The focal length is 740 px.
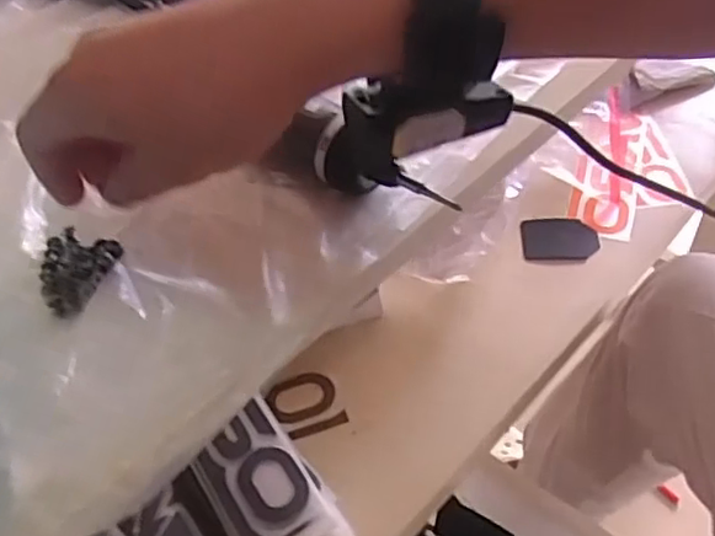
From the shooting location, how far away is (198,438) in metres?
0.280

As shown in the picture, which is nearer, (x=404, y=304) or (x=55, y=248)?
(x=55, y=248)

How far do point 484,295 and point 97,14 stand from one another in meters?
0.472

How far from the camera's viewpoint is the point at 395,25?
258 millimetres

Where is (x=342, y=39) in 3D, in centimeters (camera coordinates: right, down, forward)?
(-0.5, -8.1, 26.2)

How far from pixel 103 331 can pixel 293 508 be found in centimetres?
33.5

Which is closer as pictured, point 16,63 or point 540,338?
point 16,63

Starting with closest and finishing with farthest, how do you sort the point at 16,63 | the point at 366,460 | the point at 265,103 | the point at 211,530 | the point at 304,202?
the point at 265,103, the point at 304,202, the point at 16,63, the point at 211,530, the point at 366,460

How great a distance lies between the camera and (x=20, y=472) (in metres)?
0.256

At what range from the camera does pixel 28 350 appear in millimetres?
306

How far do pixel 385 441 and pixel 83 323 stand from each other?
42.2 centimetres

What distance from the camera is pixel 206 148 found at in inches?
11.45

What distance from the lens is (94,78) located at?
27.3cm

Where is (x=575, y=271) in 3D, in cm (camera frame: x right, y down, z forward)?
(24.1, 0.3, 81.4)

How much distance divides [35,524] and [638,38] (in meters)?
0.287

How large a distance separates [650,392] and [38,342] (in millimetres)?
484

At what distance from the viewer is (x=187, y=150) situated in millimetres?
291

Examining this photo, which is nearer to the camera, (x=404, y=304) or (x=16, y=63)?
(x=16, y=63)

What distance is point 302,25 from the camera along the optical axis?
0.851 feet

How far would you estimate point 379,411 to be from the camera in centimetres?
70.0

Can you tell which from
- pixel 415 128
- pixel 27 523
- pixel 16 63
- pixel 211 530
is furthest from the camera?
pixel 211 530

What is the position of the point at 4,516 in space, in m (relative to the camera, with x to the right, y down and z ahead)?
(-0.116, 0.082, 0.245)

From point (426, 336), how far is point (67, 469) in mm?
509
